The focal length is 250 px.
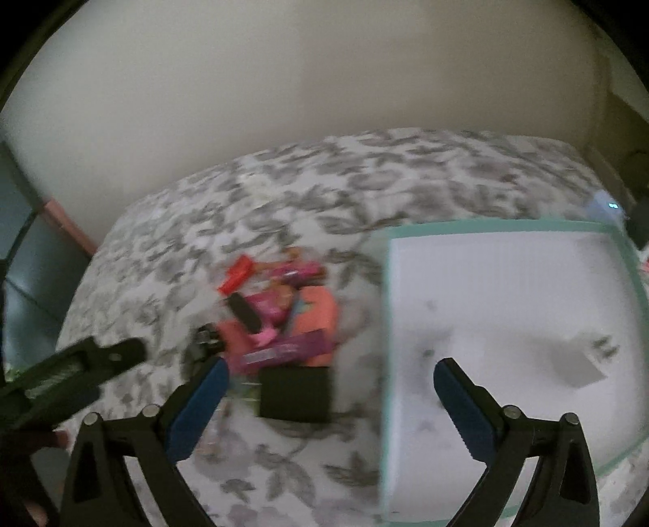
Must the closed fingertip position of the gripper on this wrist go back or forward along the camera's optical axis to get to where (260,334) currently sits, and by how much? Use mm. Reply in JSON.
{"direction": "forward", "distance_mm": 53}

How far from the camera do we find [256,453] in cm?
16.8

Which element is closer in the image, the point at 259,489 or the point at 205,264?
the point at 259,489

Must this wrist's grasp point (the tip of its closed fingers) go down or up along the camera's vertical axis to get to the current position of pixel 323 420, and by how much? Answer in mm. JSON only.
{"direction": "down", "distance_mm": 53}

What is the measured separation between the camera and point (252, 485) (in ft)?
0.50

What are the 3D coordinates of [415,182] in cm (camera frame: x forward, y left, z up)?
(27.4, -10.6, 12.6)

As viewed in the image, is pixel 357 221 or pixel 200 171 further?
pixel 200 171

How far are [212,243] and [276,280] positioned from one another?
0.17 meters

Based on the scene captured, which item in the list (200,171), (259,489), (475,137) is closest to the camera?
(259,489)

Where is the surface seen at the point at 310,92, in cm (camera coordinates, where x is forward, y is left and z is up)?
(36.0, 3.5, 35.7)

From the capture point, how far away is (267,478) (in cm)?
15.4

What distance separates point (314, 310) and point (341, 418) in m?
0.09

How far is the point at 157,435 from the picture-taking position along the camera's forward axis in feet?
0.17

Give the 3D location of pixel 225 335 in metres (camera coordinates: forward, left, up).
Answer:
(0.213, 0.095, -0.046)

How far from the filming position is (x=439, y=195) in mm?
251

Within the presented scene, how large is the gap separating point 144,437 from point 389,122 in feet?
1.69

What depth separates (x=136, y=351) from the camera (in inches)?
4.96

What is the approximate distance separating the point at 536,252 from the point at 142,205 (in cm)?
87.4

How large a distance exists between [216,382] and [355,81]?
475 mm

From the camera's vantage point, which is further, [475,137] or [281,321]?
[475,137]

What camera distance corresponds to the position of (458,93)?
0.30 metres

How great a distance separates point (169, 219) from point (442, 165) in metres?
0.51

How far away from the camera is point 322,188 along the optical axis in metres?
0.32

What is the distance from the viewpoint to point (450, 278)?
0.20m

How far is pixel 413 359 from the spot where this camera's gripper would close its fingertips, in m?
0.08

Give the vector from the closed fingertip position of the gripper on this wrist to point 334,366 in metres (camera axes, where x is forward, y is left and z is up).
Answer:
(0.064, -0.003, -0.028)

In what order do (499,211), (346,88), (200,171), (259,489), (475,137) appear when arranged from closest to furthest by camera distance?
(259,489), (499,211), (475,137), (346,88), (200,171)
